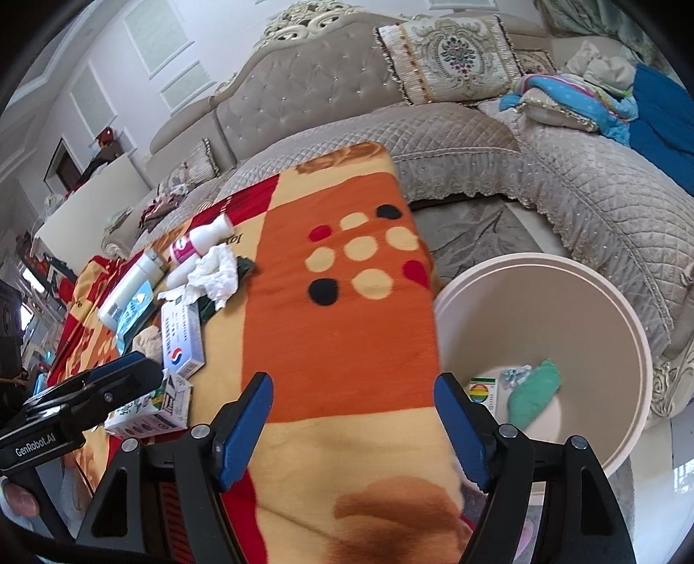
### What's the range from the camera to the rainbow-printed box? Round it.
Estimated at 40 cm.

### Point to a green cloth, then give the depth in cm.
(533,395), 35 cm

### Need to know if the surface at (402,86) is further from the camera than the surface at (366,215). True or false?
True.

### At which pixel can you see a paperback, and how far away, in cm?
I don't see the paperback anywhere in the frame.

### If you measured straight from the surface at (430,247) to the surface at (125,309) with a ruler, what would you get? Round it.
Around 93 cm, point to point.

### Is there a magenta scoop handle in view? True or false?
False.

